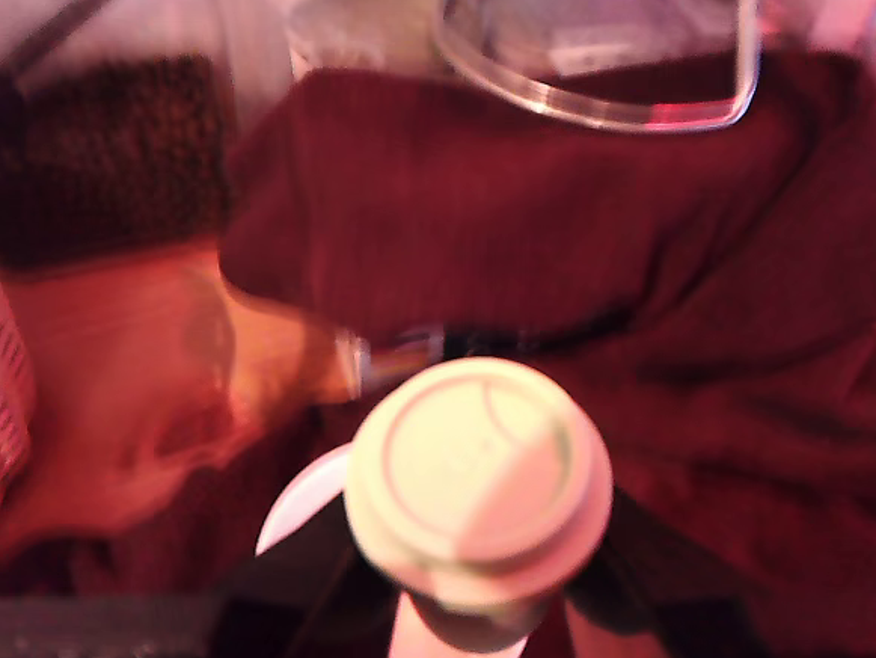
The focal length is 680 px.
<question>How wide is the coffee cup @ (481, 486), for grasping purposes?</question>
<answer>~3.3 centimetres</answer>
